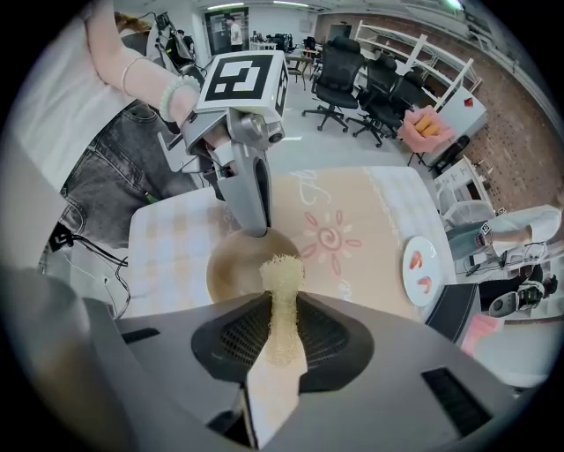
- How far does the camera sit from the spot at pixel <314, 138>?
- about 142 cm
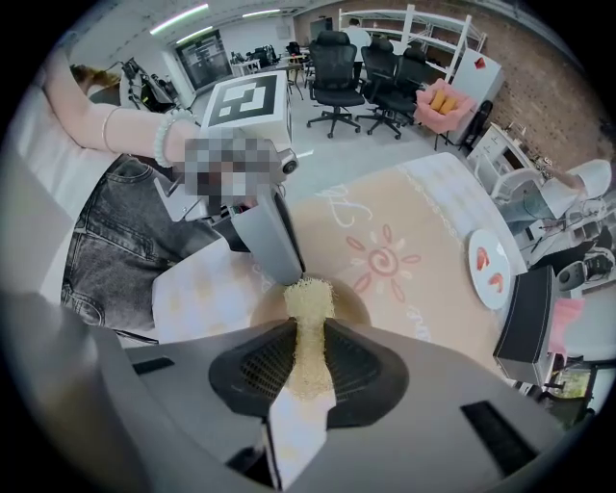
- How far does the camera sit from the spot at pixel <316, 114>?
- about 168 cm
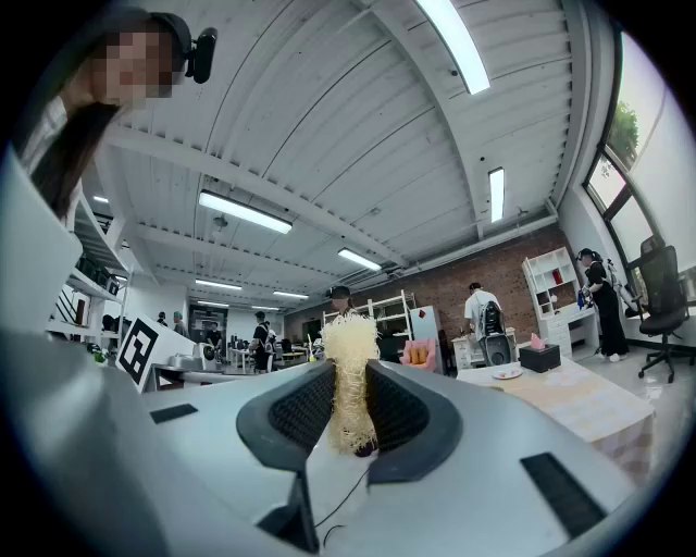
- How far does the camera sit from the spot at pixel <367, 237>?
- about 310 cm
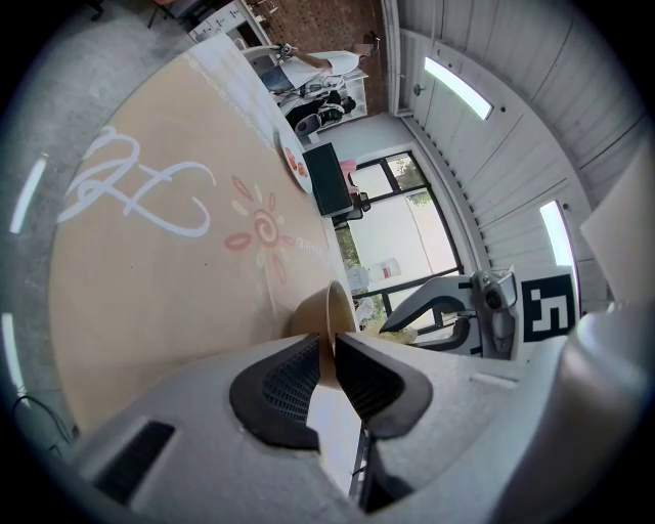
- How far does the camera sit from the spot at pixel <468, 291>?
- about 13 cm
